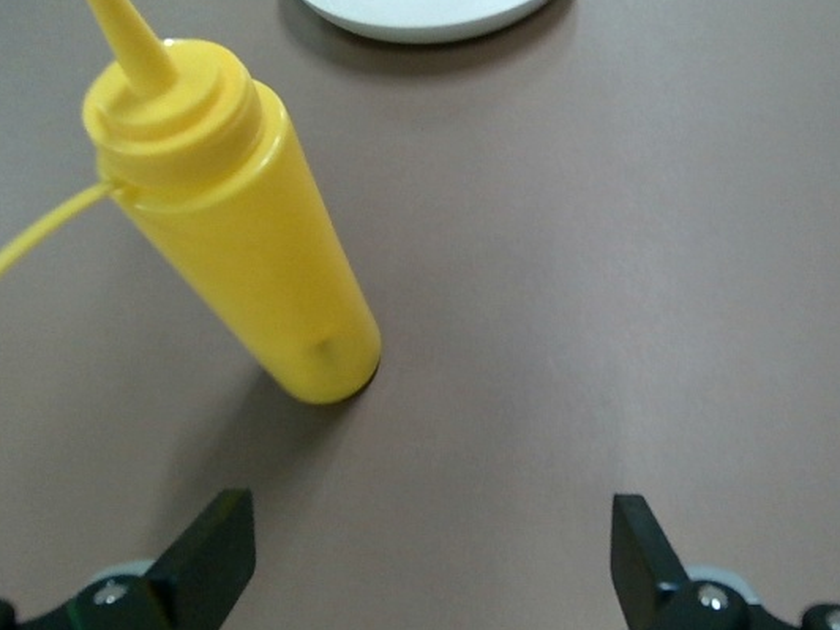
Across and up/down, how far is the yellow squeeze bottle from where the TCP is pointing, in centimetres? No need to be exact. 5 cm left / 9 cm up
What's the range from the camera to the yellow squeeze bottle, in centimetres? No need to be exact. ~13 cm
